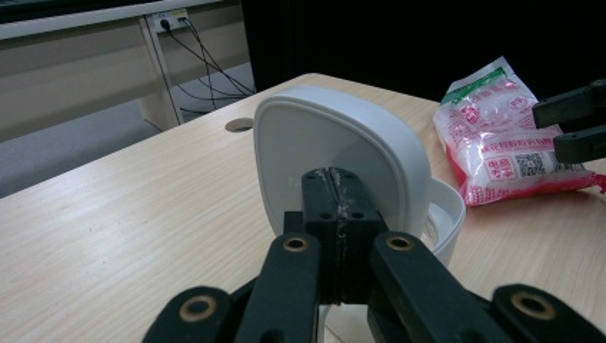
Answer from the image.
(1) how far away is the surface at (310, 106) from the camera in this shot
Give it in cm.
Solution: 11.9
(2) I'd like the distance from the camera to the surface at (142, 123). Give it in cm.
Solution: 220.2
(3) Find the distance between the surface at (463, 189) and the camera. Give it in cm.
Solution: 29.7
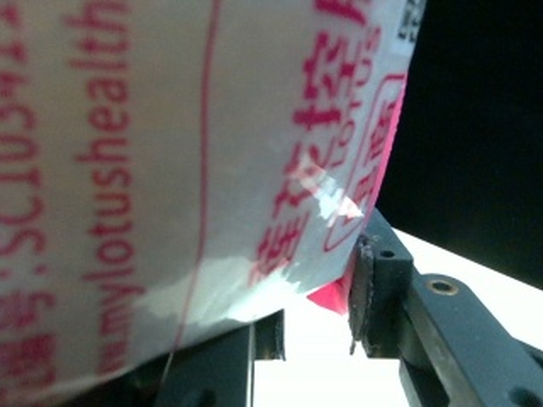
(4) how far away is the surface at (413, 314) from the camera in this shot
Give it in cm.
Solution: 7.3
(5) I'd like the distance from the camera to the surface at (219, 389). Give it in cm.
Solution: 5.1
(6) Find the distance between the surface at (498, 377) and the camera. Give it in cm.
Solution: 5.1
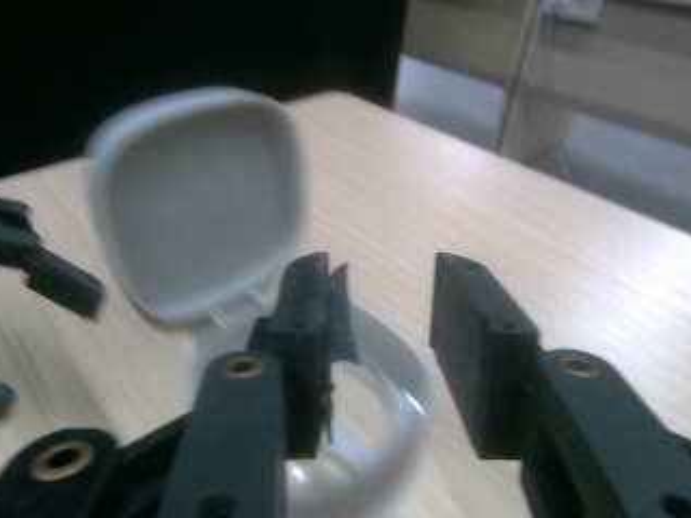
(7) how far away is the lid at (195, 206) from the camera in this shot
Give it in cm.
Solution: 15.4
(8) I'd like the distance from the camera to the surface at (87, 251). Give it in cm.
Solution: 37.2
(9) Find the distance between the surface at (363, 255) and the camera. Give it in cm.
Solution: 38.3
